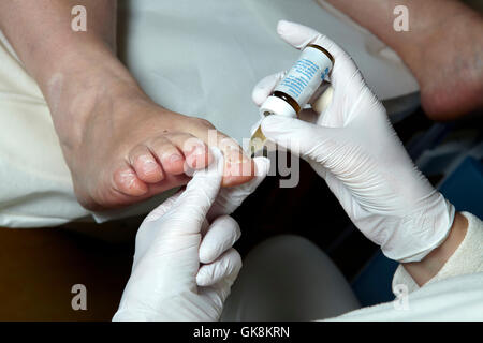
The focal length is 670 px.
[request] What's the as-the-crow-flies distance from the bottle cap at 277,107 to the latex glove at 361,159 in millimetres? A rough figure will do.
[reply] 67
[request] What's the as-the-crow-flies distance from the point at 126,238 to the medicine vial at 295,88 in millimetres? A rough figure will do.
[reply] 282
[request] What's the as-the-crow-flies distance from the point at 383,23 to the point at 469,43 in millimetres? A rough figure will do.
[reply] 78
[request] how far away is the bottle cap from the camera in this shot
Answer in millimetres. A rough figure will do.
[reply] 453
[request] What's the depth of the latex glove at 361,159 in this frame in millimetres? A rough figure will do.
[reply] 457
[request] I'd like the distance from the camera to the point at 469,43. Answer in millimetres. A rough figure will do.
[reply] 595
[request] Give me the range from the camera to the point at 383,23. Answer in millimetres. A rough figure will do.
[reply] 613
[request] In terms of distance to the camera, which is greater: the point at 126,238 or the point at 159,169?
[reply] point at 126,238
